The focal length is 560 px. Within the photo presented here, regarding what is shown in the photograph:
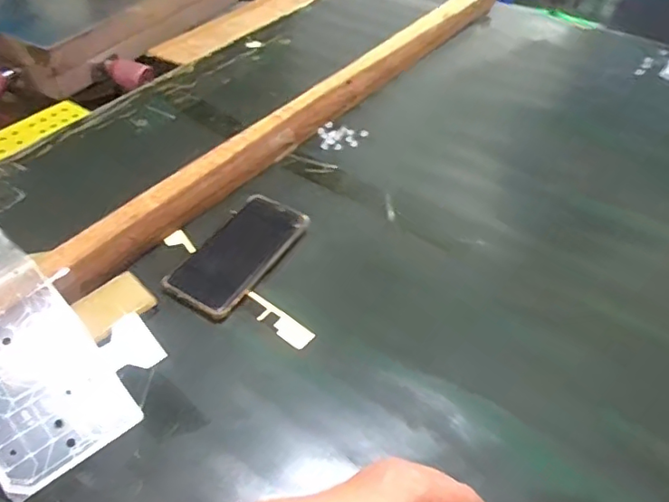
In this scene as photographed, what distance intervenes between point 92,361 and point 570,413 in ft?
1.361

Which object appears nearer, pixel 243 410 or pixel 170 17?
pixel 243 410

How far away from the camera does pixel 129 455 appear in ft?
1.366

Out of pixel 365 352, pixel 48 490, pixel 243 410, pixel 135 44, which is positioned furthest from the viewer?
pixel 135 44

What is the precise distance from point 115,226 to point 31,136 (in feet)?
1.063

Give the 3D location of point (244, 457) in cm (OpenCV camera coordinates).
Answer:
(-7.2, 16.5, 43.7)

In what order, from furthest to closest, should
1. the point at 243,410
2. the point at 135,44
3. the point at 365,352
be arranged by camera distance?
the point at 135,44 → the point at 365,352 → the point at 243,410

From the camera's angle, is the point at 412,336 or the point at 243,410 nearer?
the point at 243,410

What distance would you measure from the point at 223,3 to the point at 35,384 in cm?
90.7

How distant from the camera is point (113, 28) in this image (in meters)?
0.906

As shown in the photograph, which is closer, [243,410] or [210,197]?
[243,410]

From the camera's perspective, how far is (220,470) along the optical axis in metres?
0.426

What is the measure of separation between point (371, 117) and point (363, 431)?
0.471 m

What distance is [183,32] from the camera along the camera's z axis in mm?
1046

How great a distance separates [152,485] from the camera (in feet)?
1.327

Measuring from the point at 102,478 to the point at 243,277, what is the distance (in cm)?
22.3

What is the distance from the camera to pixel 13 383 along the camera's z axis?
424 mm

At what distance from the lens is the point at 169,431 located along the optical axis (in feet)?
1.421

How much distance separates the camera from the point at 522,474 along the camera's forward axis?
466 millimetres

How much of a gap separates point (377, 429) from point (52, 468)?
261 millimetres

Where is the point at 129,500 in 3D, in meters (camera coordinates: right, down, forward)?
(-0.152, 0.185, 0.394)

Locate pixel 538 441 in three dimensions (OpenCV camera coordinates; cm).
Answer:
(17.2, 16.4, 49.7)

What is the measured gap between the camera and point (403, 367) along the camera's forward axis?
51.7 cm
